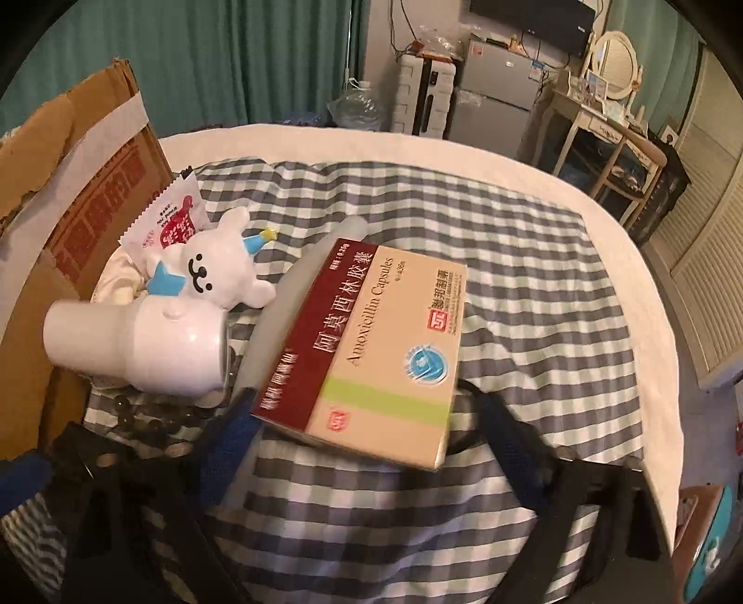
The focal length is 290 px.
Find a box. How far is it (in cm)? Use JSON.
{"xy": [365, 372], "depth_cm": 10.6}
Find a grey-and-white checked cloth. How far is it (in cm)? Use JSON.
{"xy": [326, 527], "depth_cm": 9.9}
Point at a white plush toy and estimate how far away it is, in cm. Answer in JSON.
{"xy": [212, 267], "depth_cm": 12.0}
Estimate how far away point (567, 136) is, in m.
1.014
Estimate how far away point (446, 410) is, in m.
0.100
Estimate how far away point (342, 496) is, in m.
0.108
